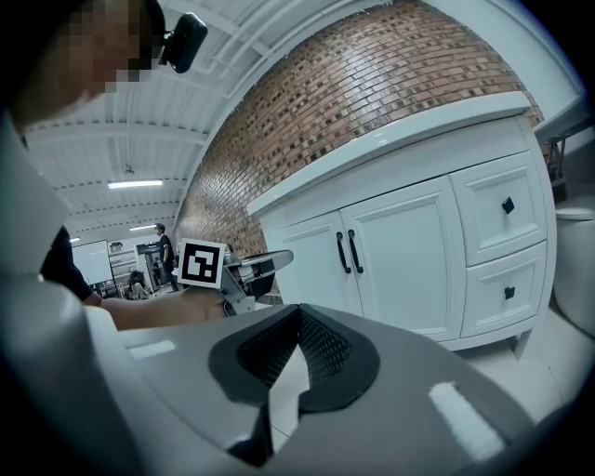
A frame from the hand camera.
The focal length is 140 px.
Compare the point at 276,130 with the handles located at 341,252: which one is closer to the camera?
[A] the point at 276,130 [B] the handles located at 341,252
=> [B] the handles located at 341,252
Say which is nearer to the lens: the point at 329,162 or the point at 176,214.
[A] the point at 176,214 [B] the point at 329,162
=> [B] the point at 329,162
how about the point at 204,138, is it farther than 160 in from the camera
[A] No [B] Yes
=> [A] No
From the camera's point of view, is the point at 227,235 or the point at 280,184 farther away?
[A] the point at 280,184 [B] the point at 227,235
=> [B] the point at 227,235
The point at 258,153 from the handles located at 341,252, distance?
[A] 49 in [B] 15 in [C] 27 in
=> [A] 49 in
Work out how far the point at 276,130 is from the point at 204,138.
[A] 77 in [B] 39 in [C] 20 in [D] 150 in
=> [A] 77 in
